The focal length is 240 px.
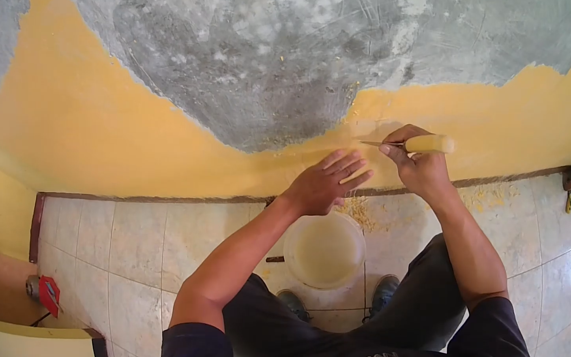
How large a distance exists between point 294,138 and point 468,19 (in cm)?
34.1

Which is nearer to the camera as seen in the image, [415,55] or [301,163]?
[415,55]

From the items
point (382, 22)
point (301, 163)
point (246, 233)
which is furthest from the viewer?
point (301, 163)

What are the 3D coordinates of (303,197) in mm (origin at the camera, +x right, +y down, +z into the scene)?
(31, 34, 430)

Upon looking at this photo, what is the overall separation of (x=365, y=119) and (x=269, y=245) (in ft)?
0.863

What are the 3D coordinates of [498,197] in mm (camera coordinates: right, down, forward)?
(823, 92, 671)

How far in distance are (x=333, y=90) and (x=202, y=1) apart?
203 mm

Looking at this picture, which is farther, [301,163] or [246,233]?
[301,163]

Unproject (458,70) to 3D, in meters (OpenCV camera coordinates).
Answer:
(0.227, -0.140, 0.237)

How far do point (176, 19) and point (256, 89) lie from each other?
14.6cm

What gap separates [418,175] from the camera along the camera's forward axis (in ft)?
0.942

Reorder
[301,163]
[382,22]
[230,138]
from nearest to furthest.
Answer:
[382,22] → [230,138] → [301,163]

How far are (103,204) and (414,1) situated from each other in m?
1.506

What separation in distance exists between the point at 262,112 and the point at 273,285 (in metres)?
0.608

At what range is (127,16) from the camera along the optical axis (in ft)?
0.582

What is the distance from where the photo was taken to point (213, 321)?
0.291 meters

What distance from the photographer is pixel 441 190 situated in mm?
280

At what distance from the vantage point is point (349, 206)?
0.793m

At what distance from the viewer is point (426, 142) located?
231mm

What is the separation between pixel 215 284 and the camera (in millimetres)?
331

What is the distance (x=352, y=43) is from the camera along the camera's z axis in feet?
0.749

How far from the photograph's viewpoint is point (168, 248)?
0.914 meters
